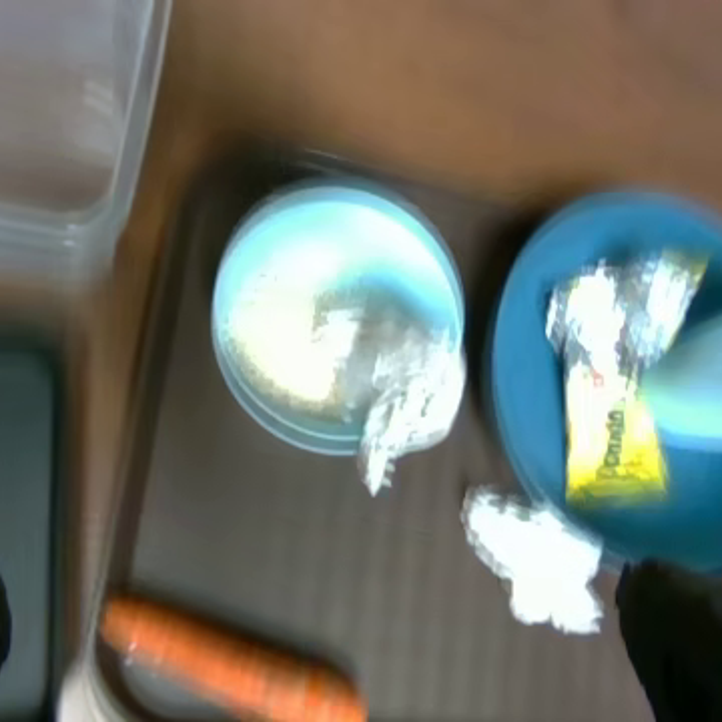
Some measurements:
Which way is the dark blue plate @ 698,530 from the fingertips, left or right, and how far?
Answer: 212mm to the right
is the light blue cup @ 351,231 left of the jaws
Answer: no
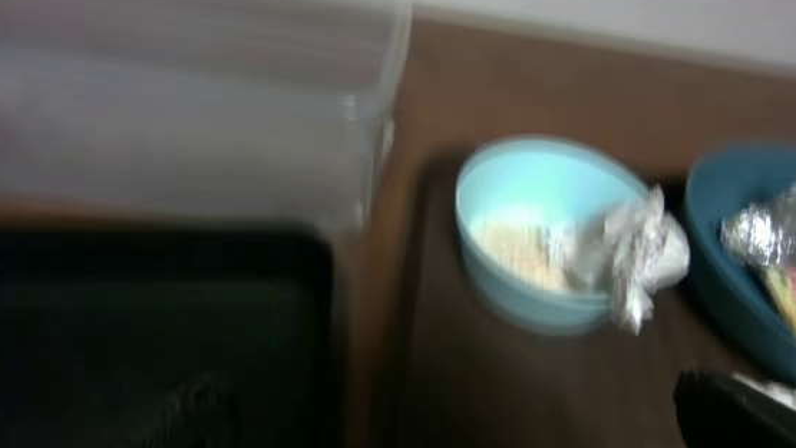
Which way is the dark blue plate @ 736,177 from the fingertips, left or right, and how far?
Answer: 211mm to the right
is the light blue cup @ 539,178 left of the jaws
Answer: no
